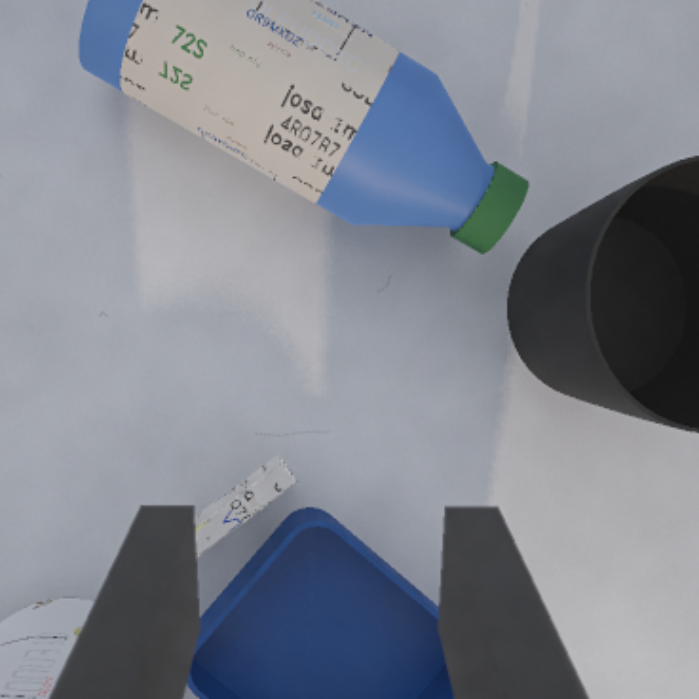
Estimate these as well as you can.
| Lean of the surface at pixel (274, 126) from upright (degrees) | 48 |
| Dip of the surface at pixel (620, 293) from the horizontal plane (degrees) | 0 |
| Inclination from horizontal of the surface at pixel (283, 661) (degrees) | 0 |
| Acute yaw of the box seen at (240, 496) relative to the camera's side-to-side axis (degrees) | 36 |
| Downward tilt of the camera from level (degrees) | 81 |
